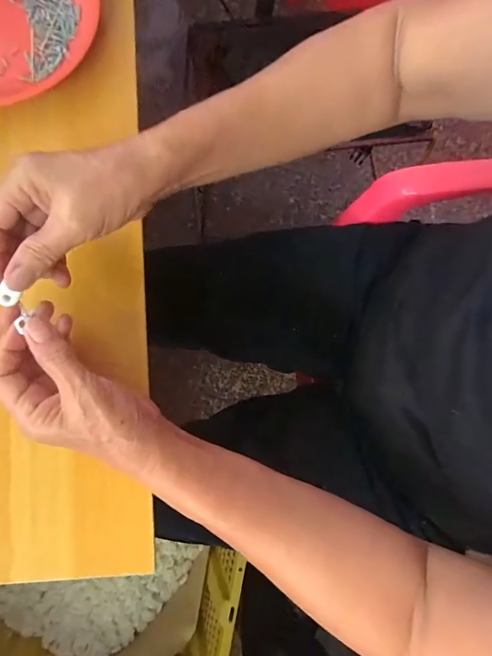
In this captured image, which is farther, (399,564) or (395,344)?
(395,344)

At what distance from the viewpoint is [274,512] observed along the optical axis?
284mm

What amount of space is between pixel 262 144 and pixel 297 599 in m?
0.34

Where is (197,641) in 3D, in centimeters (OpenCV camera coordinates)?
(-8.7, 51.3, 64.1)

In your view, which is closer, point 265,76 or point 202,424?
point 265,76

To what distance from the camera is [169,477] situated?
0.869 feet

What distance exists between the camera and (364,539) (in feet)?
0.94

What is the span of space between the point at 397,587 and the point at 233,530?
109 mm

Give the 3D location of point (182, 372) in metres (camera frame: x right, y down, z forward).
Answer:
(-0.147, 0.097, 0.840)

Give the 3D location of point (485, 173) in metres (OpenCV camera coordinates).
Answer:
(0.237, -0.157, 0.434)

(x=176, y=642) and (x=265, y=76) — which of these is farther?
(x=176, y=642)

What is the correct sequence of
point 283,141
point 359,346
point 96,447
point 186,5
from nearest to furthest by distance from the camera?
point 96,447 < point 283,141 < point 359,346 < point 186,5

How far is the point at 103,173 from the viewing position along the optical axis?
9.32 inches

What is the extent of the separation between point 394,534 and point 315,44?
364mm

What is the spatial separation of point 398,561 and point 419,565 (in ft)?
0.05

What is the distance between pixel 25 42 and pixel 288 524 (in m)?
0.48

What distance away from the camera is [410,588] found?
0.27 metres

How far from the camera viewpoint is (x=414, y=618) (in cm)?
26.1

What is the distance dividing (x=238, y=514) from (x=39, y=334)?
0.18m

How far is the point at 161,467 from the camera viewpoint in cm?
26.4

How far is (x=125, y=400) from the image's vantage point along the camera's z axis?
26.8 centimetres

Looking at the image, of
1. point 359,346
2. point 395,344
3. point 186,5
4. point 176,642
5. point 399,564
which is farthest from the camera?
point 186,5

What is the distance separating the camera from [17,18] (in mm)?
355
